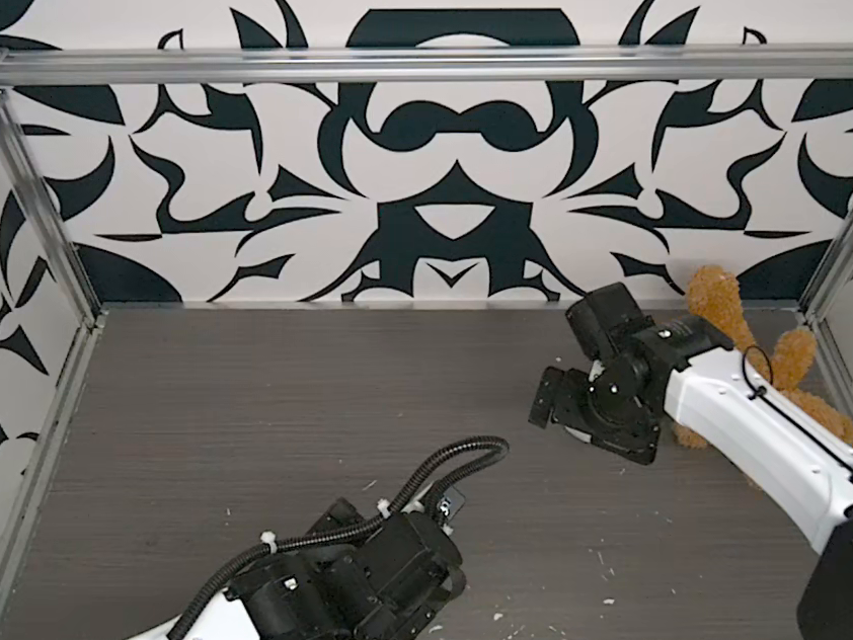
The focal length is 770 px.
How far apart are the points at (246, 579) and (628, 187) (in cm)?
84.6
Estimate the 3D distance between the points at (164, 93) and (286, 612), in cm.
76.1
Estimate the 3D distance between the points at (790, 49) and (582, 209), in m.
0.332
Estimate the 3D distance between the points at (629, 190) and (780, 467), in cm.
68.2
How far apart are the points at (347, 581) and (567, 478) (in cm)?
54.6
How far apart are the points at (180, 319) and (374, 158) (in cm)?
43.4
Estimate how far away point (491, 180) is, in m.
1.116
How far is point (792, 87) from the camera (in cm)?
100.9
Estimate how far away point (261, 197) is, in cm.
113.4
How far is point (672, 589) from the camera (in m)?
0.933
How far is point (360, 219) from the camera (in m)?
1.165
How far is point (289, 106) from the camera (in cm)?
101.7
